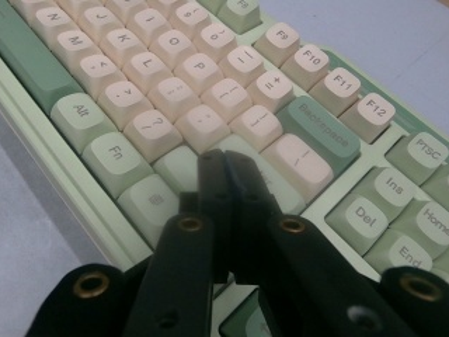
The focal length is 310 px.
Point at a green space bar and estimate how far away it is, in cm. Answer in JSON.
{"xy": [45, 79], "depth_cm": 12.3}
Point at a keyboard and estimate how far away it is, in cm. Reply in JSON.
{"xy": [132, 83], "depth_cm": 13.5}
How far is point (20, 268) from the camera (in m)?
0.111
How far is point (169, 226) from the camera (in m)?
0.071
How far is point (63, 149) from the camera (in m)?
0.116
